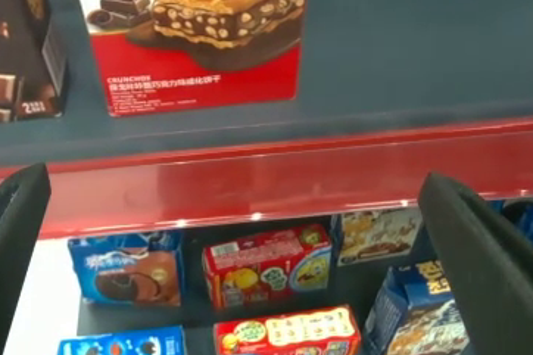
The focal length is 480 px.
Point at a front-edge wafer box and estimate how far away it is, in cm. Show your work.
Position in the image: (193, 5)
Endpoints: (89, 28), (301, 28)
Apparent size = 301 − 89 = 212 px
True size ≈ 8.5 cm
Distance from the camera = focal length × true size / apparent size = 480 × 8.5 / 212 = 19.2 cm
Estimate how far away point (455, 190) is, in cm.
11.4
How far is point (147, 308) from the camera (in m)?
0.56
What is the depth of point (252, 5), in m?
0.18
